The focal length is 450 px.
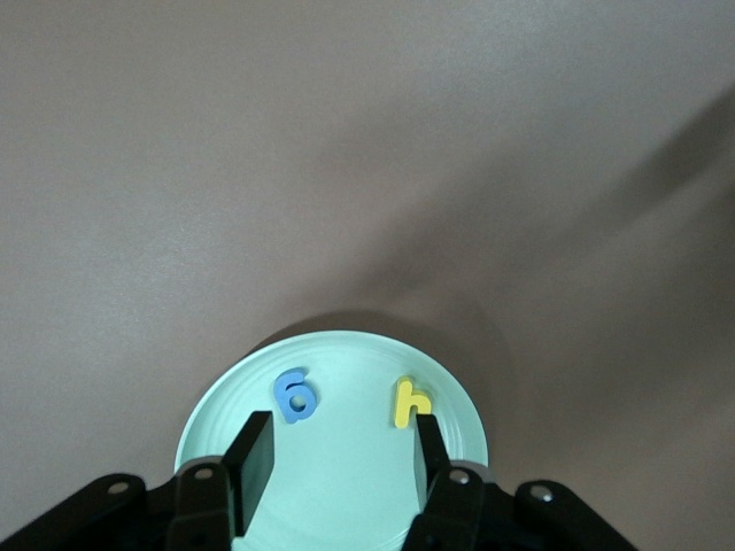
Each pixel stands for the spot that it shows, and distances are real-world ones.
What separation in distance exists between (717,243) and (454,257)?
19.3 cm

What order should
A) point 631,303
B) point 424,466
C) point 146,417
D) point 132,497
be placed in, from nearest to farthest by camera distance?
point 132,497 < point 424,466 < point 146,417 < point 631,303

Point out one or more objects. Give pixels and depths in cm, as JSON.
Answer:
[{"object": "pale mint-green round plate", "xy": [345, 505], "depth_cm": 31.2}]

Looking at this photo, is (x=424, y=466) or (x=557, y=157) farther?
(x=557, y=157)

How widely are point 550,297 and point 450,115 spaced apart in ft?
0.46

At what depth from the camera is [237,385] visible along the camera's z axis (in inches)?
11.06

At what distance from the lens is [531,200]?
11.55 inches

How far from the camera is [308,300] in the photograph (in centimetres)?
28.8

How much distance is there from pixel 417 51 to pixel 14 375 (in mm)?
321

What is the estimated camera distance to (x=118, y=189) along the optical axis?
10.40 inches

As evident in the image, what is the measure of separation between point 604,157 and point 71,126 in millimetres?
331

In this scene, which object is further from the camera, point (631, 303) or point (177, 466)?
point (631, 303)

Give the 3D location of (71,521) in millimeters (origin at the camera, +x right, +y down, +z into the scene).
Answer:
(-64, 51, 94)

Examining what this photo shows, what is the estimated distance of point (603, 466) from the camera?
335 millimetres

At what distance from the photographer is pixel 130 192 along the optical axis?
0.27 metres

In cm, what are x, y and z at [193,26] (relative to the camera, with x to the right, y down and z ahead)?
(-10.2, -14.6, 25.4)

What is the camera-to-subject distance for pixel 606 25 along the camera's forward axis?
280 mm

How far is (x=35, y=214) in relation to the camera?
0.26 metres
